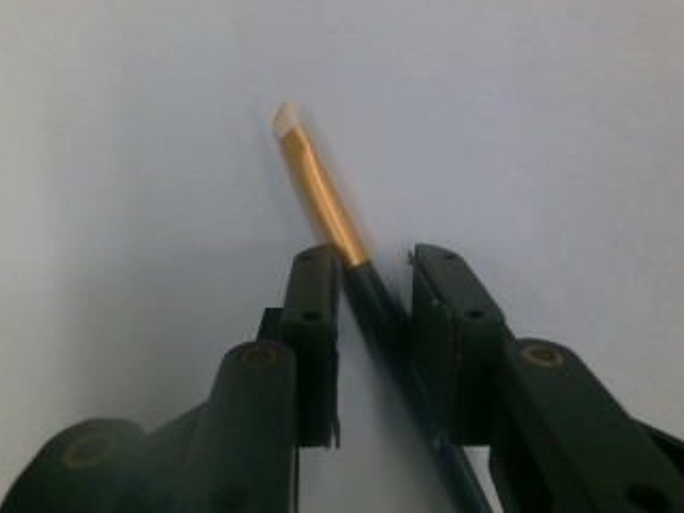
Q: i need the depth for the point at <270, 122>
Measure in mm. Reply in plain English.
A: It's 120 mm away.
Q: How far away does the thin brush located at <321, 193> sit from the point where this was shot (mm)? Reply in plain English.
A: It's 116 mm away.
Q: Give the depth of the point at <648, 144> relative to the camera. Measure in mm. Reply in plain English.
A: Roughly 118 mm from the viewpoint.
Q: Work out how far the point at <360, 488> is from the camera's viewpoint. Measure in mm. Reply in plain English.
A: The camera is 116 mm from the point at <360, 488>.
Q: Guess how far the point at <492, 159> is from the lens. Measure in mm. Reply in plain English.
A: Looks like 119 mm.
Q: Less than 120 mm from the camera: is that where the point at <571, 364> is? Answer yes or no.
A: yes
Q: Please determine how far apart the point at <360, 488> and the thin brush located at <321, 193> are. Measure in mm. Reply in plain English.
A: 74 mm
